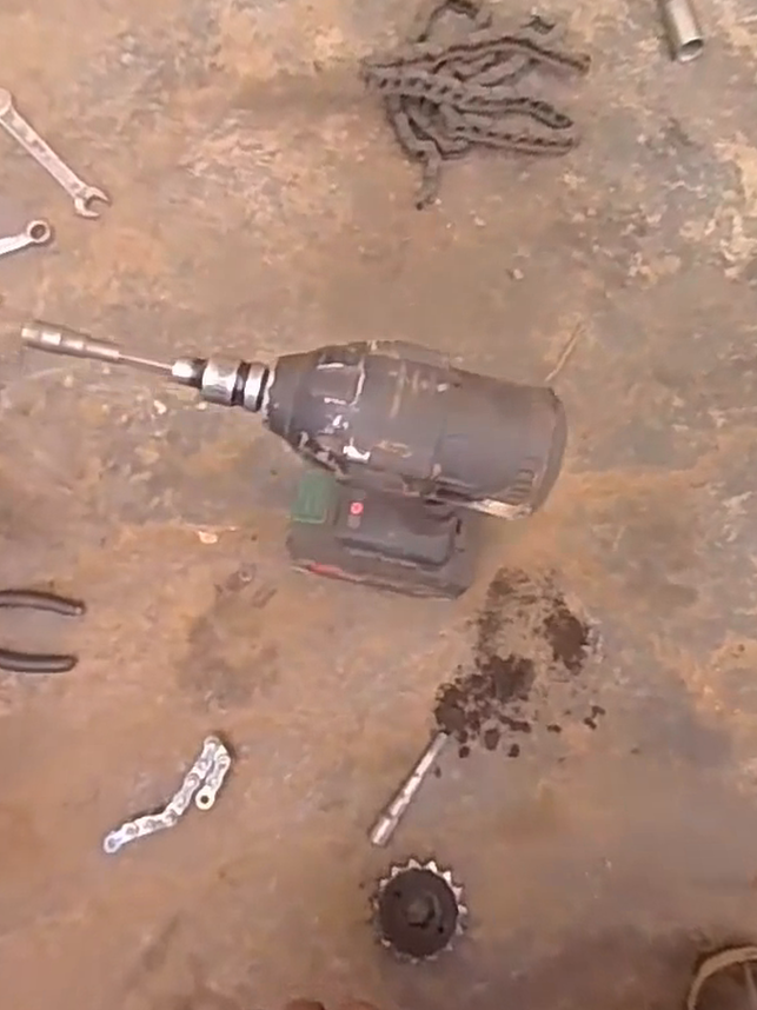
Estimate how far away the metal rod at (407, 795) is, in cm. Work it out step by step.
Endpoints: (447, 733), (372, 845)
Physical size ≈ 8.8 cm
Size in pixels = √((447 − 372)² + (845 − 733)²) = 135 px
Focal length ≈ 810 px
Depth = focal length × physical size ÷ size in pixels = 810 × 8.8 ÷ 135 = 52.8 cm
